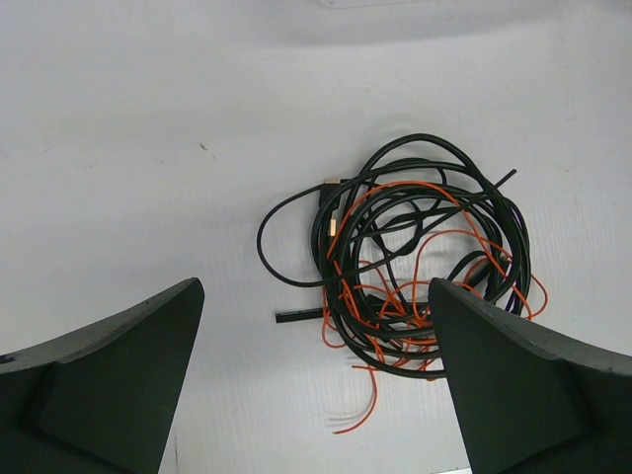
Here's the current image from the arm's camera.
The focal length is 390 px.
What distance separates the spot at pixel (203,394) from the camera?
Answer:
That's 28.7 cm.
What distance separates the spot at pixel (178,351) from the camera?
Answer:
That's 12.6 cm.
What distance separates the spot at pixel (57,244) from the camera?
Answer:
That's 28.2 cm.
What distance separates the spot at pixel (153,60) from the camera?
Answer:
That's 29.3 cm.
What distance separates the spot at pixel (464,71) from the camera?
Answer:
That's 31.2 cm.
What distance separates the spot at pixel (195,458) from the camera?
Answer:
That's 28.5 cm.
